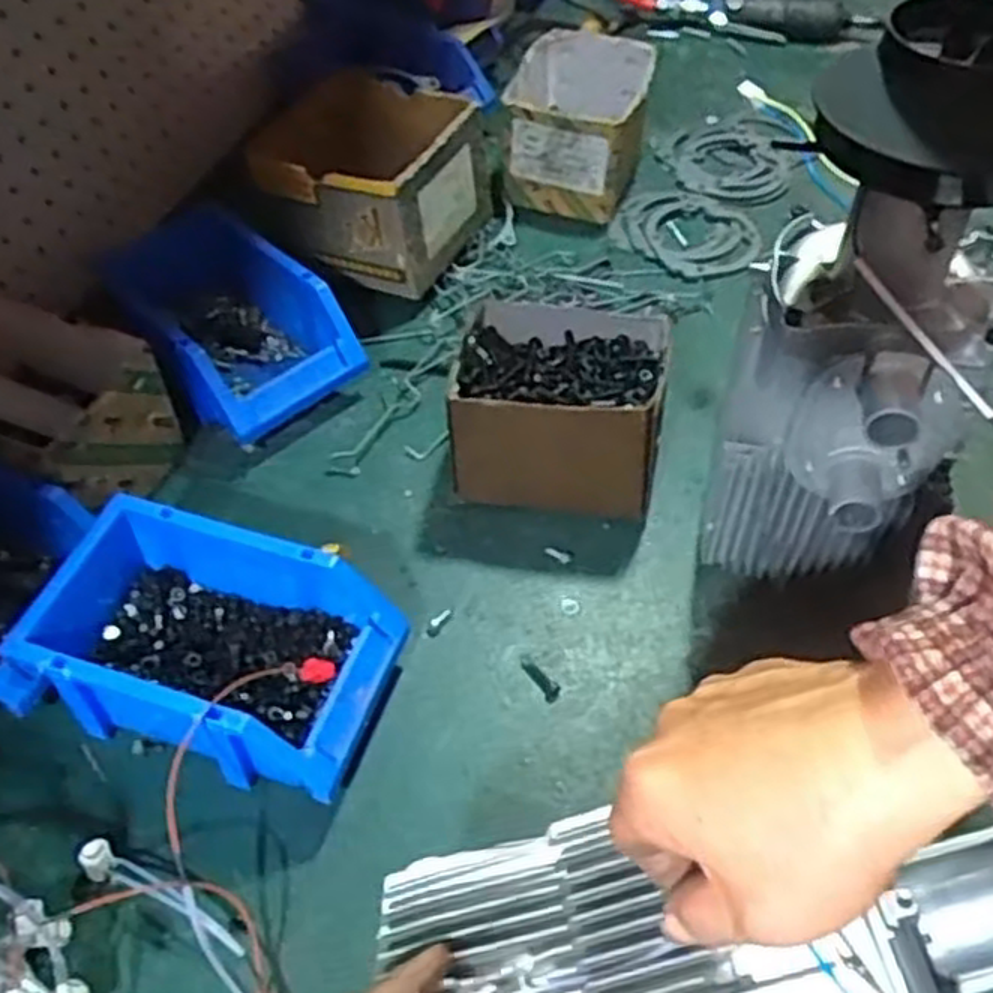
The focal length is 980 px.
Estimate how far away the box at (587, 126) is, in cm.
89.2
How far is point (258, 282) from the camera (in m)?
0.691
